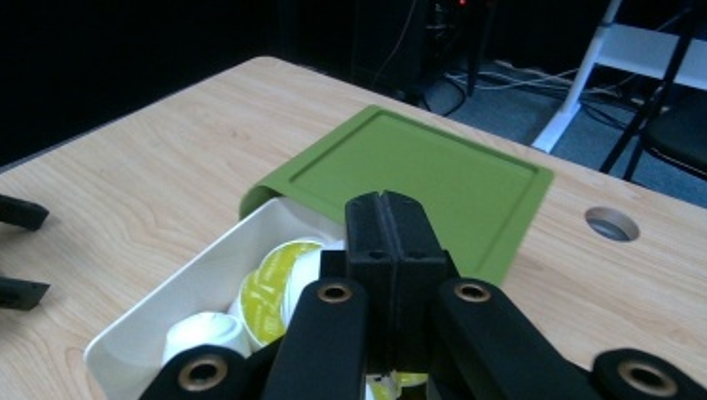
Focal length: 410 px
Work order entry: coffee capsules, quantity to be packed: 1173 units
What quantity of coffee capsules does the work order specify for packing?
The work order specifies 1173 units.
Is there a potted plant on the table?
No, there is not.
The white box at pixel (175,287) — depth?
20.2 cm.
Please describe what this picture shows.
A black robotic gripper is positioned over a white container holding white and yellow-green items, with a green lid-like panel beside it on a light wooden table.
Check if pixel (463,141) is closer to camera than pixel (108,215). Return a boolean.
True
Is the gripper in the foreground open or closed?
It is closed.
